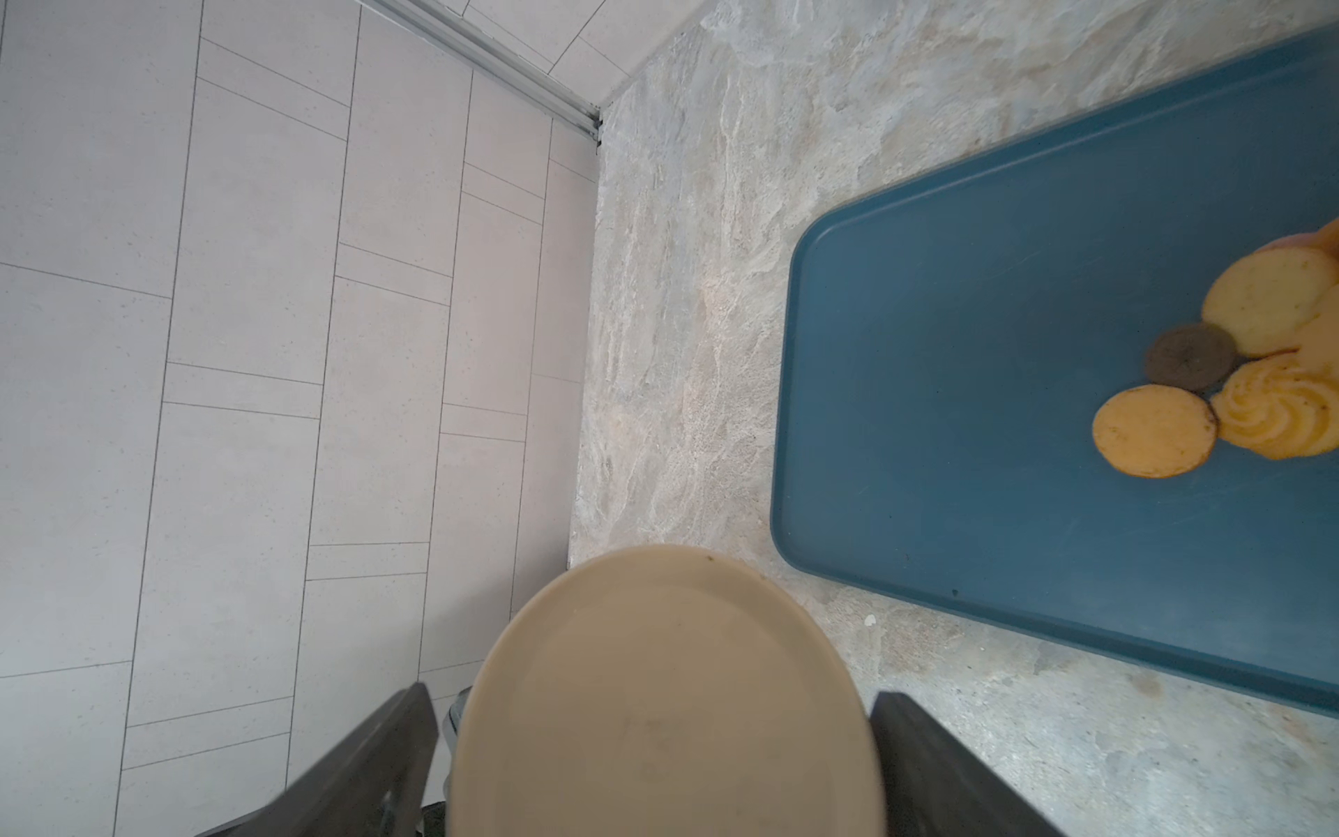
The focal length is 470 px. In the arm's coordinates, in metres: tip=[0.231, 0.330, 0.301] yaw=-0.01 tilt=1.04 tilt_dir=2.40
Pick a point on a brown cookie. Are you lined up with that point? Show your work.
Brown cookie: at (1192, 353)
Going straight down, the gripper lands at: (1040, 592)
Error right in the image ≈ 0.069 m
Error up in the image ≈ 0.112 m
Image right, in the arm's axes = (cos(yaw), sin(yaw)) = (cos(-0.01), sin(-0.01)) = (1.000, -0.010)
Image up, in the arm's axes = (-sin(yaw), cos(yaw)) = (0.010, 1.000)
Move = error right × image right + error up × image up = 0.069 × (1.000, -0.010) + 0.112 × (0.010, 1.000) = (0.070, 0.111) m
Target = tip + move = (0.231, 0.330) + (0.070, 0.111) = (0.301, 0.441) m
Distance to move = √(0.070² + 0.111²) = 0.131 m
Lined up (within 0.02 m)? 0.131 ≥ 0.02, so no
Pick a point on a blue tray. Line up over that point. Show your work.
Blue tray: at (987, 291)
Going straight down, the gripper lands at: (1040, 592)
Error right in the image ≈ -0.010 m
Error up in the image ≈ 0.171 m
Image right, in the arm's axes = (cos(yaw), sin(yaw)) = (cos(-0.01), sin(-0.01)) = (1.000, -0.010)
Image up, in the arm's axes = (-sin(yaw), cos(yaw)) = (0.010, 1.000)
Move = error right × image right + error up × image up = -0.010 × (1.000, -0.010) + 0.171 × (0.010, 1.000) = (-0.008, 0.171) m
Target = tip + move = (0.231, 0.330) + (-0.008, 0.171) = (0.223, 0.501) m
Distance to move = √((-0.008)² + 0.171²) = 0.171 m
Lined up before the move (within 0.02 m)? 0.171 ≥ 0.02, so no
